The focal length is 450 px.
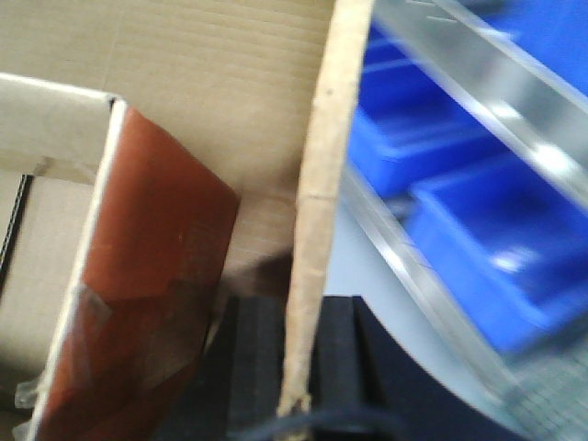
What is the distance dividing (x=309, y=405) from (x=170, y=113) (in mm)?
244

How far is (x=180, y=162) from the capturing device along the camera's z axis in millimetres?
159

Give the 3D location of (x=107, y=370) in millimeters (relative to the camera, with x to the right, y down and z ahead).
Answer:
(-57, 50, 138)

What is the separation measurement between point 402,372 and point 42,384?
8.6 centimetres

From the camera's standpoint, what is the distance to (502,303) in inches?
31.88

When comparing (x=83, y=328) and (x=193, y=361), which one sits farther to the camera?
(x=193, y=361)

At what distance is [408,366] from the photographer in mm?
81

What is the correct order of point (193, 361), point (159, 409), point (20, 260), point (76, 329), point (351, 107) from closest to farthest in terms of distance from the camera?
point (351, 107) < point (76, 329) < point (159, 409) < point (193, 361) < point (20, 260)

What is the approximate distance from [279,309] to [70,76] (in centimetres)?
26.6

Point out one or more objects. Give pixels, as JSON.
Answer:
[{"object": "steel lip", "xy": [459, 64]}]

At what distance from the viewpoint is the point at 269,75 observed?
282mm

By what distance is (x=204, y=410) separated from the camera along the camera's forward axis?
70mm

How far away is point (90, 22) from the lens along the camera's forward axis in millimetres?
297

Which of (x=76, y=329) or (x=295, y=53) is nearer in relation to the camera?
(x=76, y=329)

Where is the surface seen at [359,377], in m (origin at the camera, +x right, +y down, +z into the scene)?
(0.011, 0.031, 0.083)

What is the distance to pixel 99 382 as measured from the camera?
134mm

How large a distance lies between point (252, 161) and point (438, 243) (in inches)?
29.05

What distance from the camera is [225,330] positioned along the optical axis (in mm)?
92
